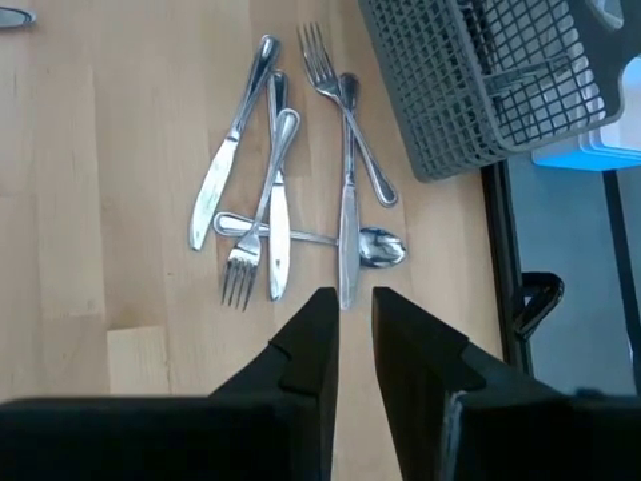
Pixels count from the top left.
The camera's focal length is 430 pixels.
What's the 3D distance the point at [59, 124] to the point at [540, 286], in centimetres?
48.0 cm
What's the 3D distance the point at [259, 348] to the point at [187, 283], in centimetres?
8.5 cm
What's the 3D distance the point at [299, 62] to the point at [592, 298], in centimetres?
156.1 cm
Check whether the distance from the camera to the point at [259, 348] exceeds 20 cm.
yes
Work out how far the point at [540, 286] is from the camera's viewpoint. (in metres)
0.456 m
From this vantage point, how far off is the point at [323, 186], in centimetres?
41.7 cm
